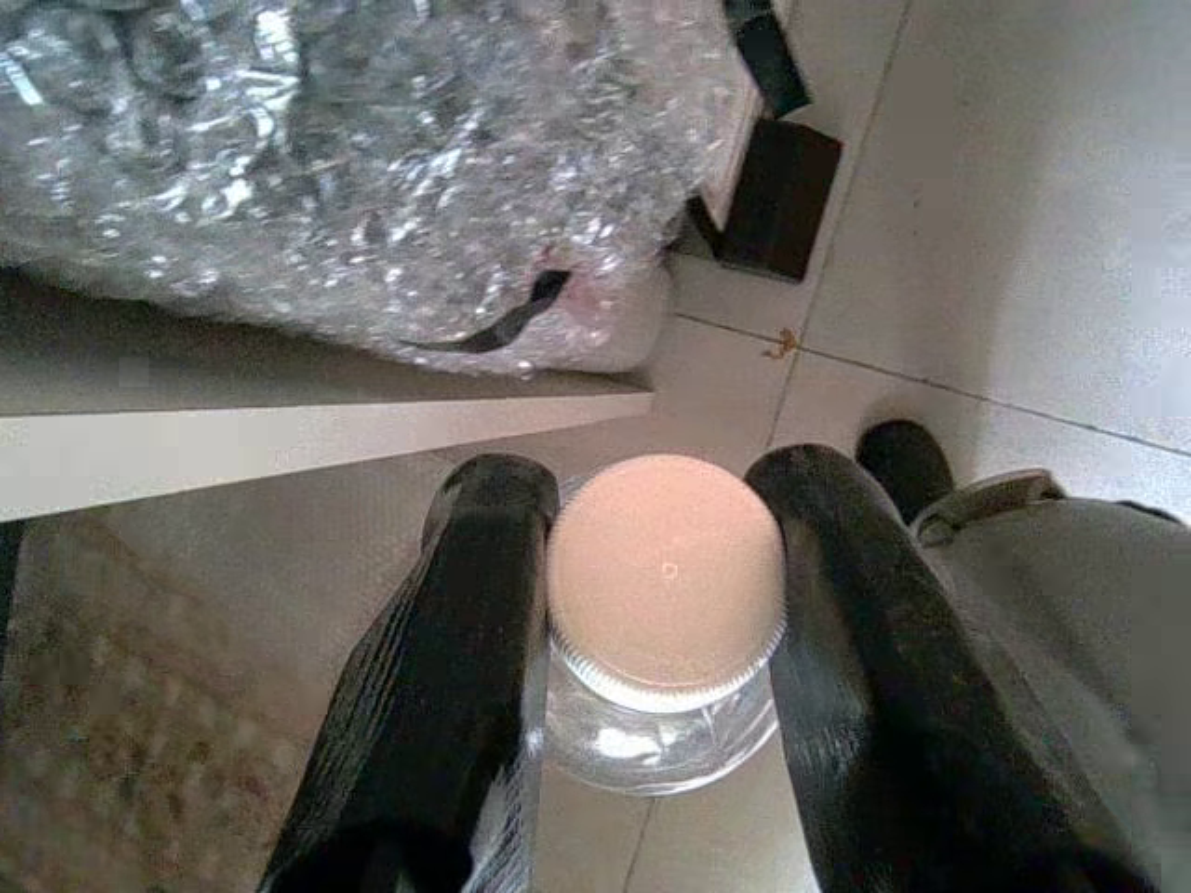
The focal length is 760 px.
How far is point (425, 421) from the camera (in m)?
0.32
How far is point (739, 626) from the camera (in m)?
0.08
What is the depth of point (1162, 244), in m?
0.55
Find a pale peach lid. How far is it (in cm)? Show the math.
Pixel: (663, 559)
Edge pixels: (666, 456), (666, 711)
Span in pixels = 711 - 456 = 255 px
Actual span ~ 2.8 cm
Depth = focal length * actual span / span in pixels = 760 * 2.8 / 255 = 8.3 cm
